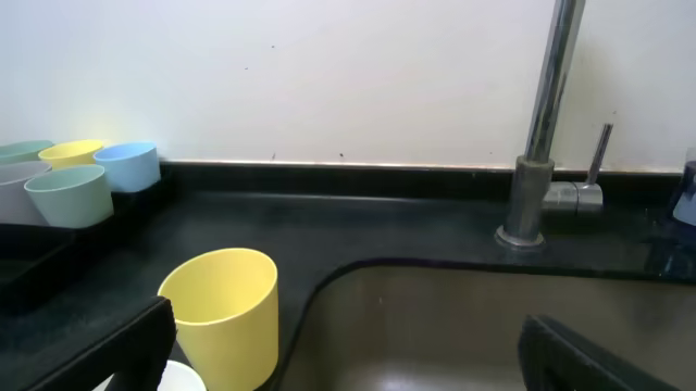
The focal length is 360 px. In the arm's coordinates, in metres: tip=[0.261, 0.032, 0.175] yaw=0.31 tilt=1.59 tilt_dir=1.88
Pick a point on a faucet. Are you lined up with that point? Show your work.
Faucet: at (537, 194)
Going straight down, the gripper lands: below the picture
Error right in the picture ~ 0.186 m
Error up in the picture ~ 0.255 m
Picture right, in the arm's axes = (cos(yaw), sin(yaw)) = (cos(0.31), sin(0.31)) = (0.952, 0.305)
Picture up, in the arm's axes = (-sin(yaw), cos(yaw)) = (-0.305, 0.952)
Move = error right * picture right + error up * picture up = 0.186 * (0.952, 0.305) + 0.255 * (-0.305, 0.952) = (0.099, 0.299) m
Target = tip + move = (0.261, 0.032) + (0.099, 0.299) = (0.360, 0.331) m
Distance to move = sqrt(0.099**2 + 0.299**2) = 0.315 m
Lined up (within 0.02 m)? 0.315 >= 0.02, so no
